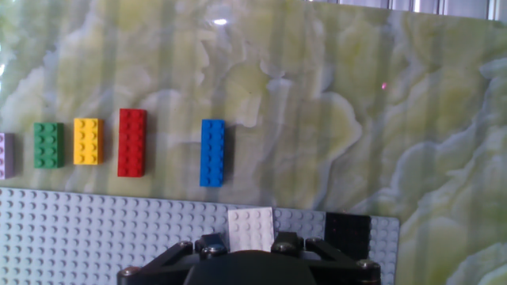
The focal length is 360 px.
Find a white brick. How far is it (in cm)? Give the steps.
Location: (251, 229)
Edges: (228, 230), (273, 228)
Span in the image = √((273 − 228)² + (230 − 228)²) = 45 px
Real span ≈ 3.1 cm
Distance = focal length × real span ÷ span in the image = 360 × 3.1 ÷ 45 = 24.8 cm
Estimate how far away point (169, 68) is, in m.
0.258
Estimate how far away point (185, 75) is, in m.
0.259
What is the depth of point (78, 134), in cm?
24.6
